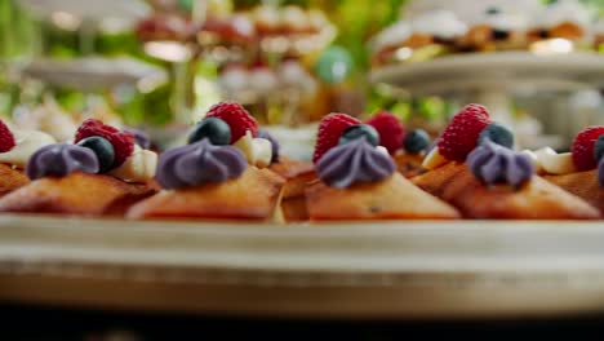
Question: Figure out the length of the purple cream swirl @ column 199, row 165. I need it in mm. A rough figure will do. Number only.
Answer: 28

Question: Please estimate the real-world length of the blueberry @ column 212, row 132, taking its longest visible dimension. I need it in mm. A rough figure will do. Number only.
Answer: 14

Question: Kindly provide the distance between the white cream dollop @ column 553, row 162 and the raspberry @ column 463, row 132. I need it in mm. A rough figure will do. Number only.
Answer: 38

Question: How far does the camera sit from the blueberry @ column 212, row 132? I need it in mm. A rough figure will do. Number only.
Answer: 389

